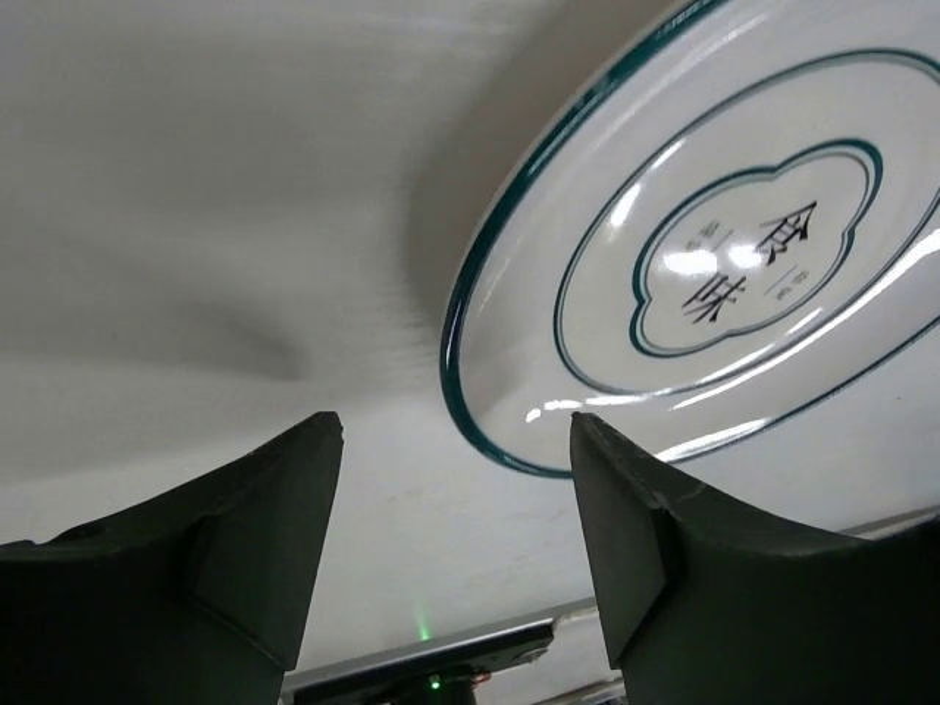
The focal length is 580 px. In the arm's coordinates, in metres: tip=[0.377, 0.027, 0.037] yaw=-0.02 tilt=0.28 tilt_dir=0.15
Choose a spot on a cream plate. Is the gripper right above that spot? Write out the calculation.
Cream plate: at (710, 248)
Going straight down, the gripper lands at: (447, 410)
Gap right in the image ≈ 0.075 m
Gap up in the image ≈ 0.029 m
Image right, in the arm's axes = (cos(yaw), sin(yaw)) = (cos(-0.02), sin(-0.02)) = (1.000, -0.020)
Image up, in the arm's axes = (-sin(yaw), cos(yaw)) = (0.020, 1.000)
Move = gap right × image right + gap up × image up = 0.075 × (1.000, -0.020) + 0.029 × (0.020, 1.000) = (0.076, 0.028) m
Goal = tip + move = (0.377, 0.027) + (0.076, 0.028) = (0.453, 0.055) m
Length of the move = √(0.076² + 0.028²) = 0.081 m
Lined up (within 0.02 m)? 0.081 ≥ 0.02, so no
